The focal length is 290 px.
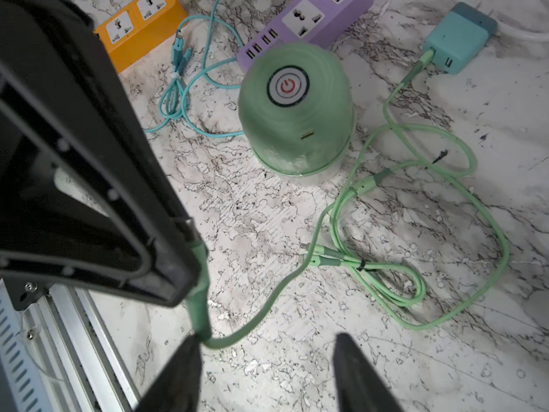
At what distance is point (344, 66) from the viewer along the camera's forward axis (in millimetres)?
310

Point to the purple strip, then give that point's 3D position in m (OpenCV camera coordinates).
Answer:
(332,1), at (0.060, -0.199, 0.293)

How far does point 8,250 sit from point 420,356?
0.908 feet

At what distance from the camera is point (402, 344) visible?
254 mm

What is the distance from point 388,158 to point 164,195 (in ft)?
0.80

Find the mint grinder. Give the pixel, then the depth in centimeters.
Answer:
(296,108), 19.1 centimeters

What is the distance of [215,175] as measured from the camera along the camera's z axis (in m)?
0.32

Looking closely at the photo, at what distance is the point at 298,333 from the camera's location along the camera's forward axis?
0.903ft

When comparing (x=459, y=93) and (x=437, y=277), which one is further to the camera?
(x=459, y=93)

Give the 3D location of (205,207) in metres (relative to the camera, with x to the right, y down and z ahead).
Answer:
(-0.076, 0.001, 0.320)

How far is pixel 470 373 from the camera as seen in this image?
0.24 meters

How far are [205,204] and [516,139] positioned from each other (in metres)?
0.30

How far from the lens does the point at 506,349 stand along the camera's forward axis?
23.7 cm

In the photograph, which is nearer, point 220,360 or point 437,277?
point 437,277

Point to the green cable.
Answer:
[340, 260]

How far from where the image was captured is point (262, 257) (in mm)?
295

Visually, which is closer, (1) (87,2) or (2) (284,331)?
(2) (284,331)

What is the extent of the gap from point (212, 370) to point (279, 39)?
1.041 feet

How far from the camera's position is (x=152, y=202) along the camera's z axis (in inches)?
3.27

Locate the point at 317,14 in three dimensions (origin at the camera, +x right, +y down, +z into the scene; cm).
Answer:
(4.5, -18.7, 29.5)
